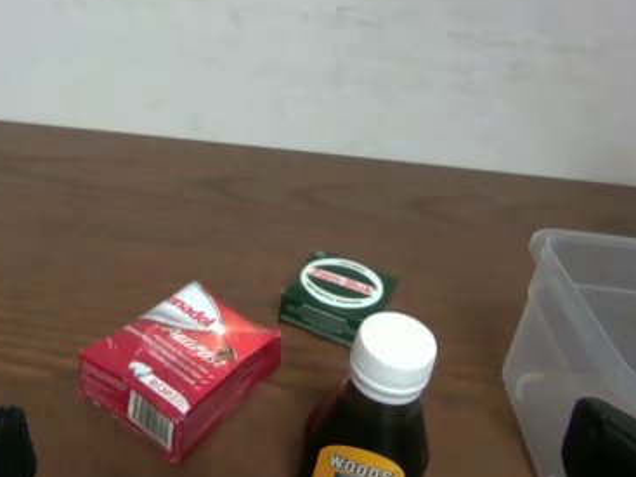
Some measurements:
<question>How much do the fingers need to go left or right to get in line with the dark bottle in cm?</question>
<answer>right: 3.1</answer>
<question>How much do the fingers need to go left or right to get in line with the dark green Zam-Buk ointment box located at (340, 290) in cm?</question>
<answer>right: 3.6</answer>
<question>How much do the fingers need to go left or right to get in line with the red box located at (170, 372) in cm?</question>
<answer>left: 5.7</answer>
<question>How much do the fingers need to go left or right to get in line with the white cap in cm?</question>
<answer>right: 4.0</answer>
